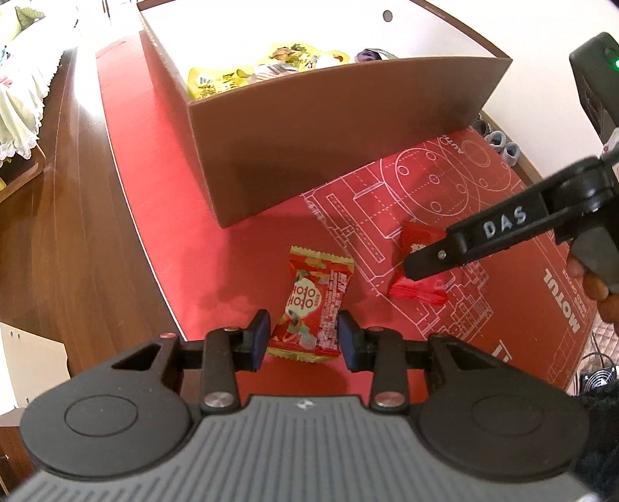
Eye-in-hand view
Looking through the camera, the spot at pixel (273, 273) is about 8.1 inches away.
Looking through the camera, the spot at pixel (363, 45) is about 14.2 inches away.
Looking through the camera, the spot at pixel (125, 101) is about 10.4 inches away.
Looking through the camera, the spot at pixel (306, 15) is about 12.0 inches away.
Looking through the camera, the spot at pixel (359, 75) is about 5.7 inches away.
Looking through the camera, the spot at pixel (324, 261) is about 6.8 inches away.
